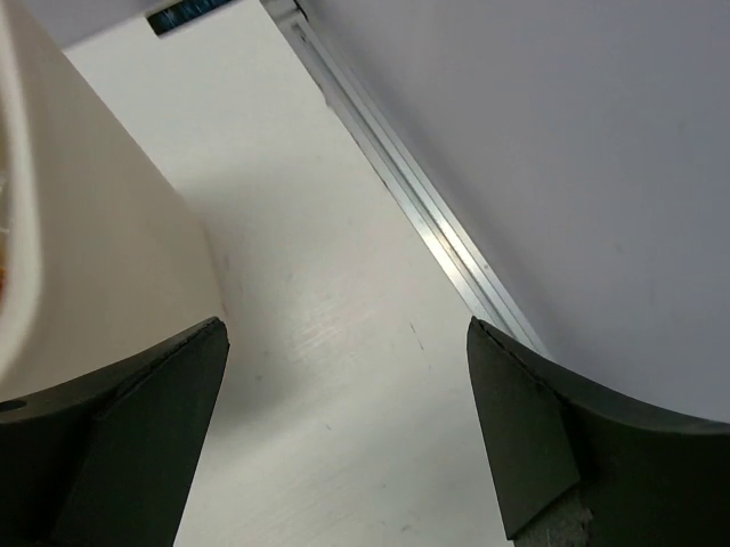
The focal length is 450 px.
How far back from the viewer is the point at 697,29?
17.2 centimetres

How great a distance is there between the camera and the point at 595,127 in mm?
243

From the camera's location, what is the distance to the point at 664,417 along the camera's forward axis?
72mm

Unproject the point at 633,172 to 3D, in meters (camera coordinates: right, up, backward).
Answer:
(0.144, 0.058, -0.237)

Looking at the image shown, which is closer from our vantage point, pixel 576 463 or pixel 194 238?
pixel 576 463

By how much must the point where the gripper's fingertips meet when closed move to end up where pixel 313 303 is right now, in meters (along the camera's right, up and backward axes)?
(-0.041, -0.005, -0.258)

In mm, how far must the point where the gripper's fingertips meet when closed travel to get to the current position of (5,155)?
134

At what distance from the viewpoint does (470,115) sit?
34.8 cm

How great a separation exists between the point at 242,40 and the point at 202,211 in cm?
19.7

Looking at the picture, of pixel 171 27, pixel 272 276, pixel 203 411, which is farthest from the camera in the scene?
pixel 171 27

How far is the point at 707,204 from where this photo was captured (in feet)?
0.684

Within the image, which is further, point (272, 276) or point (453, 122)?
point (272, 276)

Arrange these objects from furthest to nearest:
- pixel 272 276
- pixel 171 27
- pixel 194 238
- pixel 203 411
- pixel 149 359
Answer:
pixel 171 27
pixel 272 276
pixel 194 238
pixel 203 411
pixel 149 359

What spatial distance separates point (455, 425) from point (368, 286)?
0.144 m

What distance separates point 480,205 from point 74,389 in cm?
38.0

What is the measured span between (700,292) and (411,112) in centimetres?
29.9

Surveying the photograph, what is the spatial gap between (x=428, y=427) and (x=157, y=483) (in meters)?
0.311

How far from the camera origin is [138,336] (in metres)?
0.215

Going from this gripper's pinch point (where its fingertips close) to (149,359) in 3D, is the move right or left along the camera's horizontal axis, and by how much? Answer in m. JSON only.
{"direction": "left", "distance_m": 0.044}

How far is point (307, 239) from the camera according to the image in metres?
0.422

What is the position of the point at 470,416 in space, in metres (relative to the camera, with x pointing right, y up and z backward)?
(0.091, -0.118, -0.386)

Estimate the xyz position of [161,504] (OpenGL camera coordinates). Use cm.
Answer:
(-4.7, -5.2, -10.2)

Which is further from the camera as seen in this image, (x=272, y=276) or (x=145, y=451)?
(x=272, y=276)

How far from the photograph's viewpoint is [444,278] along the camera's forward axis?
1.372 feet

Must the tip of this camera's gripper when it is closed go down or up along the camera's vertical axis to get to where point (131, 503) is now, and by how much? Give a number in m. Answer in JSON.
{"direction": "down", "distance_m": 0.028}

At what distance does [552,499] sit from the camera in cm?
8.4

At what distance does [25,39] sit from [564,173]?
0.285m
